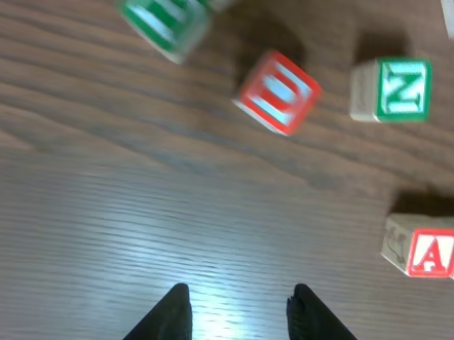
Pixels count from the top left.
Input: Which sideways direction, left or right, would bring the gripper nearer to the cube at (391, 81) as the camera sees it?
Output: Right.
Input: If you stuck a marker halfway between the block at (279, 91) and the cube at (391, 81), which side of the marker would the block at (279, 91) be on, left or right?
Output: Left.
